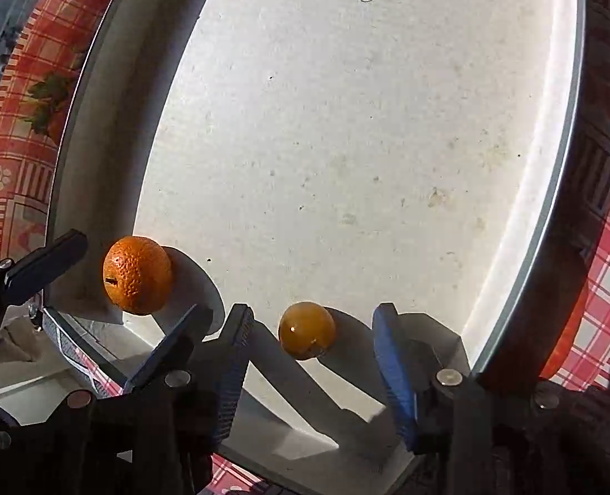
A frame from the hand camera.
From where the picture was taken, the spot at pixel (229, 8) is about 5.4 inches away.
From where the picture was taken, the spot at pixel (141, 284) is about 5.4 inches away.
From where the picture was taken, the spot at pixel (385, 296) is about 5.2 inches away.
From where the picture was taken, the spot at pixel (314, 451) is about 5.6 inches away.
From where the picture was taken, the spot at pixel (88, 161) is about 6.0 inches away.
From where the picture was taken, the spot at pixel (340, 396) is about 5.6 inches away.
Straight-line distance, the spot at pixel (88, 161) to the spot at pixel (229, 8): 4.3 inches.
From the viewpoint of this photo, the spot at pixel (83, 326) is 6.5 inches away.
